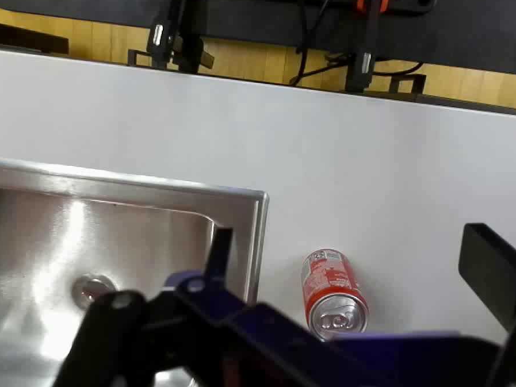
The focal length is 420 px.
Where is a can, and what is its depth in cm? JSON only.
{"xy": [335, 303], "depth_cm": 36.2}
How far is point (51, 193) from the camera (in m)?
0.473
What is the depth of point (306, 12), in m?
0.429
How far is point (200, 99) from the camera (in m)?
0.446
